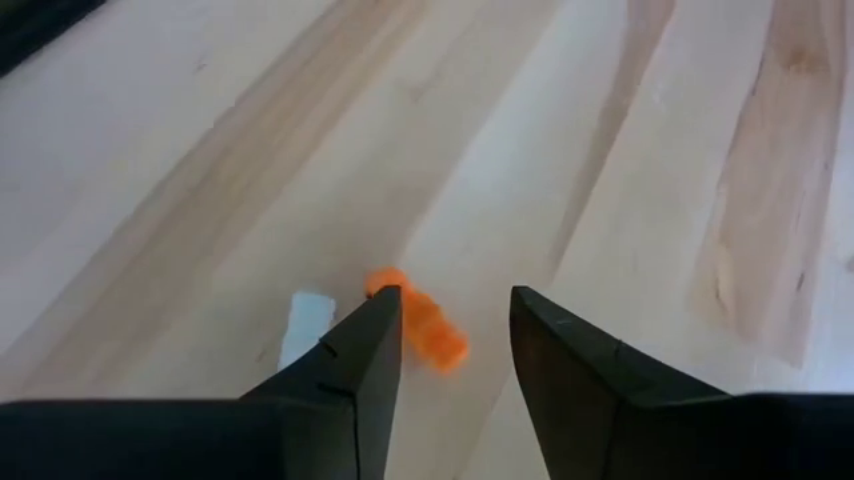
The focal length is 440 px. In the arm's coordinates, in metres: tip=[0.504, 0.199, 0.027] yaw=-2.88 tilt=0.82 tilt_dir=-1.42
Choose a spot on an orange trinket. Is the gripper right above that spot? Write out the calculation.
Orange trinket: pixel (426, 324)
Spot straight below the gripper: (451, 331)
Error right in the picture ≈ -0.008 m
Error up in the picture ≈ 0.001 m
Picture right, in the arm's axes = (cos(yaw), sin(yaw)) = (cos(-2.88), sin(-2.88)) = (-0.966, -0.259)
Picture up, in the arm's axes = (-sin(yaw), cos(yaw)) = (0.259, -0.966)
Move = error right * picture right + error up * picture up = -0.008 * (-0.966, -0.259) + 0.001 * (0.259, -0.966) = (0.008, 0.001) m
New position = tip + move = (0.504, 0.199) + (0.008, 0.001) = (0.512, 0.200) m
Distance to move = sqrt(0.008^2 + 0.001^2) = 0.008 m
Lined up (within 0.02 m)? 0.008 < 0.02, so yes
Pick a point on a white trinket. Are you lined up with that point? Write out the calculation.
White trinket: pixel (307, 327)
Spot straight below the gripper: (451, 331)
Error right in the picture ≈ -0.039 m
Error up in the picture ≈ -0.004 m
Picture right, in the arm's axes = (cos(yaw), sin(yaw)) = (cos(-2.88), sin(-2.88)) = (-0.966, -0.259)
Picture up, in the arm's axes = (-sin(yaw), cos(yaw)) = (0.259, -0.966)
Move = error right * picture right + error up * picture up = -0.039 * (-0.966, -0.259) + (-0.004) * (0.259, -0.966) = (0.037, 0.014) m
New position = tip + move = (0.504, 0.199) + (0.037, 0.014) = (0.541, 0.213) m
Distance to move = sqrt(0.037^2 + 0.014^2) = 0.040 m
Lined up (within 0.02 m)? 0.040 >= 0.02, so no
